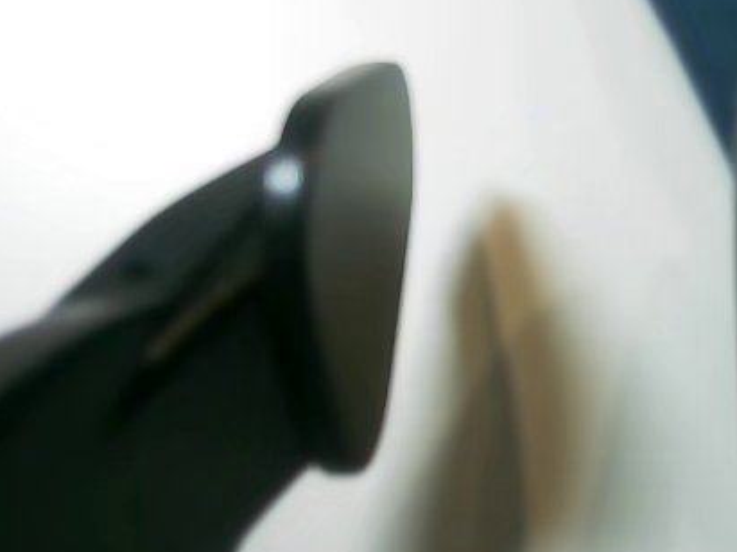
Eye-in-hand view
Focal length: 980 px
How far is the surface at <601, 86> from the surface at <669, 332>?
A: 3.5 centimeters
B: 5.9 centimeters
A
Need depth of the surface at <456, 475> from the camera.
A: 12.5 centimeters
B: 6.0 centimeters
A
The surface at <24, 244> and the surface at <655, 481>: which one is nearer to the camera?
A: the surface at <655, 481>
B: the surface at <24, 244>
A
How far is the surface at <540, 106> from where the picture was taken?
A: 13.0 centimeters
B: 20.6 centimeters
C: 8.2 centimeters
A
